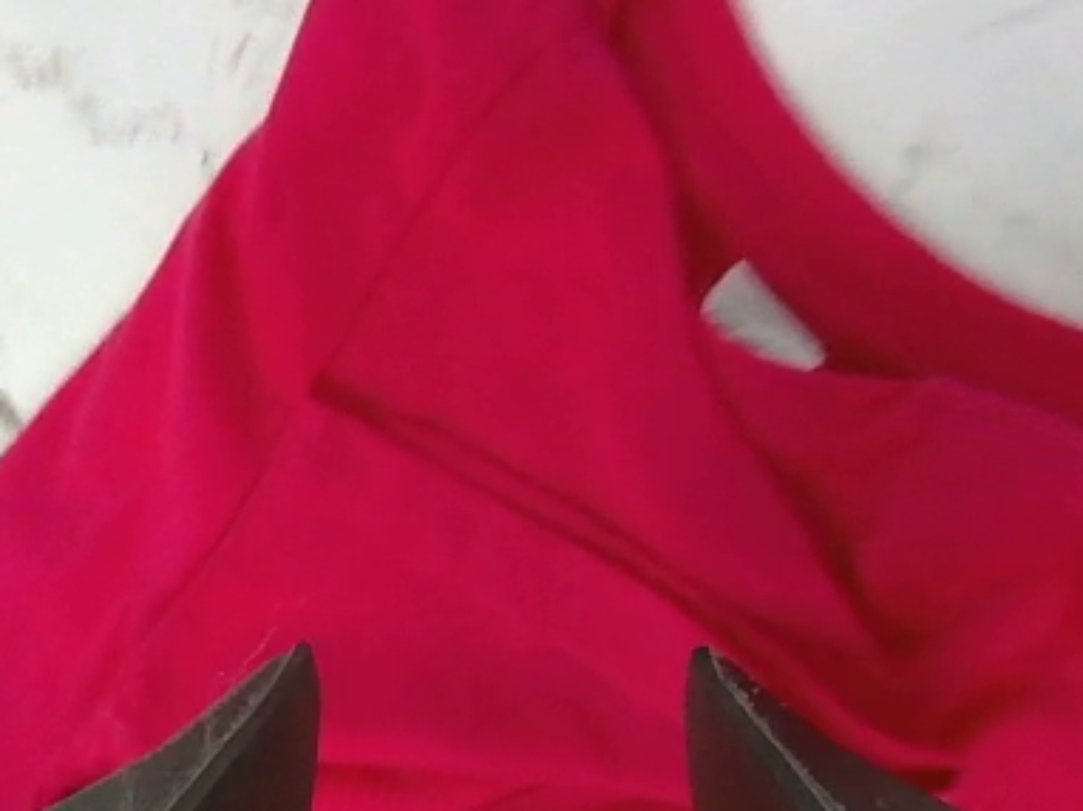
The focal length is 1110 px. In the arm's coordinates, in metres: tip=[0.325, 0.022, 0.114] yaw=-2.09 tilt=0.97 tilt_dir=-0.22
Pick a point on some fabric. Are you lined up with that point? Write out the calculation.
Fabric: pixel (415, 418)
Spot straight below the gripper: (673, 644)
Error right in the picture ≈ -0.063 m
Error up in the picture ≈ 0.052 m
Picture right, in the arm's axes = (cos(yaw), sin(yaw)) = (cos(-2.09), sin(-2.09)) = (-0.496, -0.868)
Picture up, in the arm's axes = (-sin(yaw), cos(yaw)) = (0.868, -0.496)
Move = error right × picture right + error up × picture up = -0.063 × (-0.496, -0.868) + 0.052 × (0.868, -0.496) = (0.076, 0.029) m
Target = tip + move = (0.325, 0.022) + (0.076, 0.029) = (0.401, 0.051) m
Length of the move = √(0.076² + 0.029²) = 0.081 m
Lined up (within 0.02 m)? 0.081 ≥ 0.02, so no
